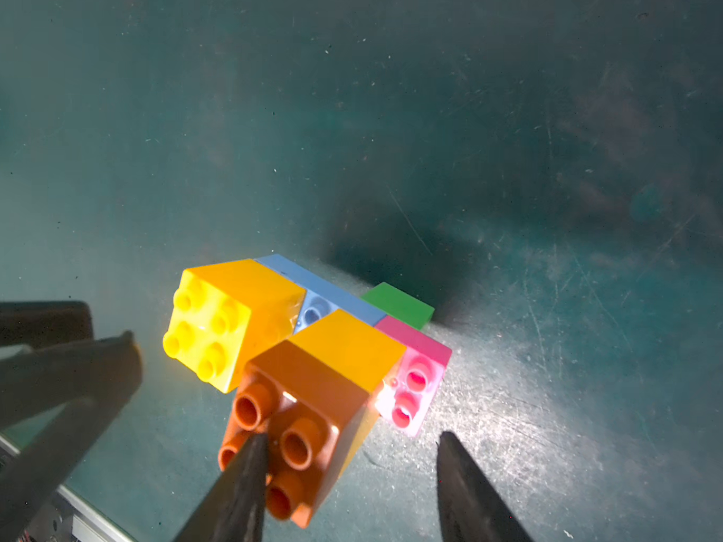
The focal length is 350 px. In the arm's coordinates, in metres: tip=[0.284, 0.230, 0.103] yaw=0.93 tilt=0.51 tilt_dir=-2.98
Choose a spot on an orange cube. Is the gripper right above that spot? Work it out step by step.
Orange cube: pixel (311, 382)
Spot straight below the gripper: (343, 457)
Offset right in the picture: about -0.007 m
Offset up in the picture: about 0.021 m
Picture right, in the arm's axes = (cos(yaw), sin(yaw)) = (cos(0.93), sin(0.93)) = (0.598, 0.802)
Picture up, in the arm's axes = (-sin(yaw), cos(yaw)) = (-0.802, 0.598)
Move = offset right * picture right + offset up * picture up = -0.007 * (0.598, 0.802) + 0.021 * (-0.802, 0.598) = (-0.021, 0.007) m
Goal = tip + move = (0.284, 0.230) + (-0.021, 0.007) = (0.263, 0.237) m
Distance to move = sqrt((-0.021)^2 + 0.007^2) = 0.022 m
Lined up (within 0.02 m)? 0.022 >= 0.02, so no
